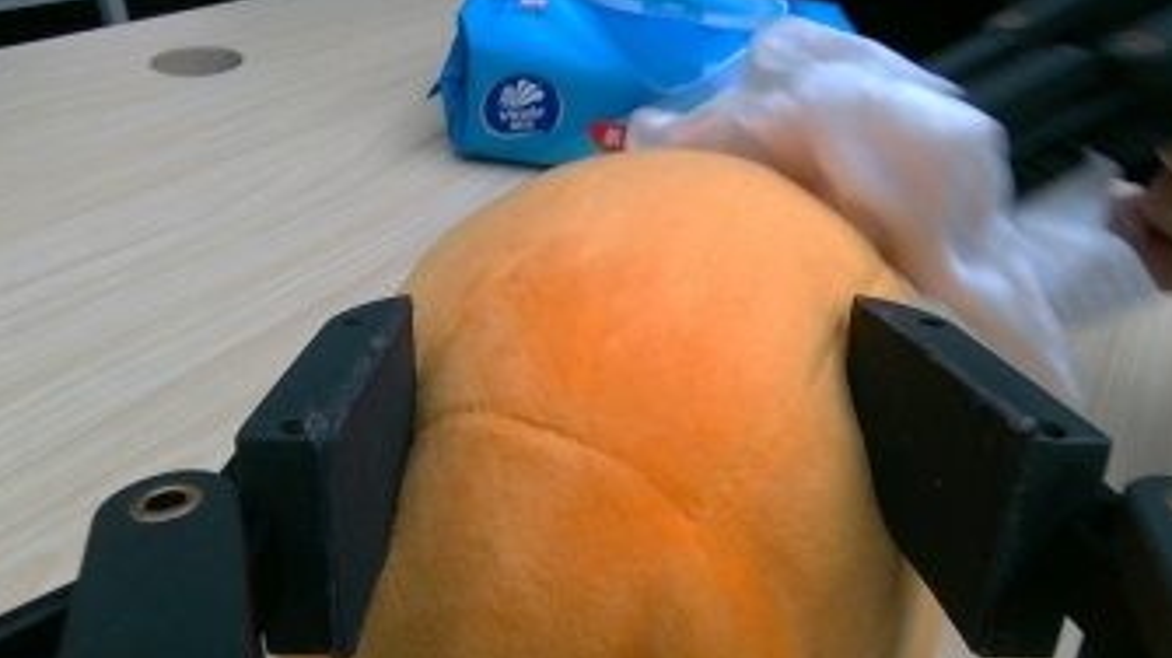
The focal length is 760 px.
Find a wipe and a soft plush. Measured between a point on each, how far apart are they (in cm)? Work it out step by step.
Wipe: pixel (834, 110), depth ~ 12.6 cm
Soft plush: pixel (648, 572), depth ~ 8.0 cm
Gap across the image ~ 7.0 cm
Depth gap = 12.6 - 8.0 = 4.6 cm
Distance = sqrt(gap across the image**2 + depth gap**2) = sqrt(7.0**2 + 4.6**2) = 8.4 cm
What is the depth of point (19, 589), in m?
0.173
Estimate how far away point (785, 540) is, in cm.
8.3
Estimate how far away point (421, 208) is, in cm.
32.5
